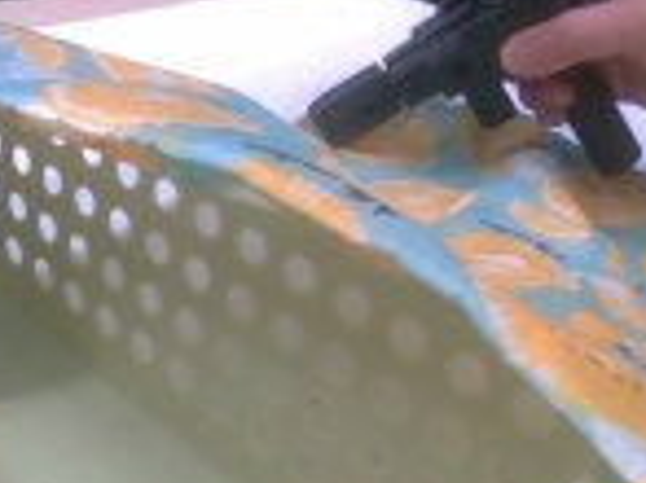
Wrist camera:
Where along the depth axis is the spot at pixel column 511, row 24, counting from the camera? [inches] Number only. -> 15.8
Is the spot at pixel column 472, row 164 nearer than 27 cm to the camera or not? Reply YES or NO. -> NO
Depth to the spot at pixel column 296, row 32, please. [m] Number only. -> 0.572
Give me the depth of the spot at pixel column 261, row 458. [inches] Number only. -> 9.6
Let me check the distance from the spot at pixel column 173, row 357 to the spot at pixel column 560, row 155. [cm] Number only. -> 27.3
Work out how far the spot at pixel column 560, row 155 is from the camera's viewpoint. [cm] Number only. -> 46.8
